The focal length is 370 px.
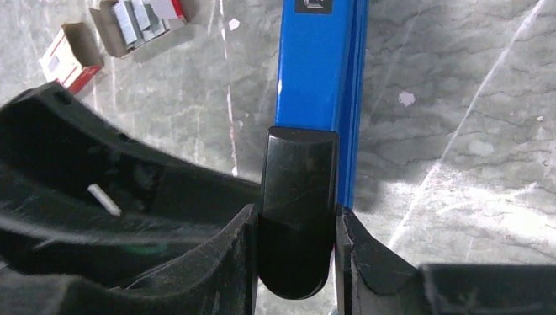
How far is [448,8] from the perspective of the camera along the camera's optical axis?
145 millimetres

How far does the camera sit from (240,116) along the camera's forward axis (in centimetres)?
24.0

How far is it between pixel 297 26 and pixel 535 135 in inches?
4.10

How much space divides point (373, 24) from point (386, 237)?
0.11 m

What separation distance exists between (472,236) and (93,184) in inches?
7.19

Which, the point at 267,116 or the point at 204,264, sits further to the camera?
the point at 267,116

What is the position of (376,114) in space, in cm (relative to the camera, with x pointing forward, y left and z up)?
(17.9, -4.9, 2.2)

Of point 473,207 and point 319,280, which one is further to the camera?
point 473,207

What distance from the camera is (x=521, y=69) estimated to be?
134mm

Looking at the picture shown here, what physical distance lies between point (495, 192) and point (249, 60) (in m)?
0.15

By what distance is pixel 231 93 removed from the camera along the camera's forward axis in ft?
0.78

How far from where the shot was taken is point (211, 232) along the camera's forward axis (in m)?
0.16

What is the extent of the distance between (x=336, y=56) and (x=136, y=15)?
0.630ft

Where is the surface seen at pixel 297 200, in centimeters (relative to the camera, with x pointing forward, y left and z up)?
(12.6, -0.7, -1.5)

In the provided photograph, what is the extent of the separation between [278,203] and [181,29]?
17.0 centimetres

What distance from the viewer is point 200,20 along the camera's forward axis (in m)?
0.24

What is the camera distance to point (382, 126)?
17.9 centimetres

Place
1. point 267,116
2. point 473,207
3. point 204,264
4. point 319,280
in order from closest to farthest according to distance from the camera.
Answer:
point 204,264 < point 319,280 < point 473,207 < point 267,116

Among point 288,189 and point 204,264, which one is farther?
point 288,189

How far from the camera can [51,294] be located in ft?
0.12

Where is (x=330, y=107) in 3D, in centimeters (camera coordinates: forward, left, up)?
(12.5, -1.8, 1.7)

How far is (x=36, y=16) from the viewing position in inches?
14.46

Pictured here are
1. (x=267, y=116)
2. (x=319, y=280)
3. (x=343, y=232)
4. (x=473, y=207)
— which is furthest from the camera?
(x=267, y=116)
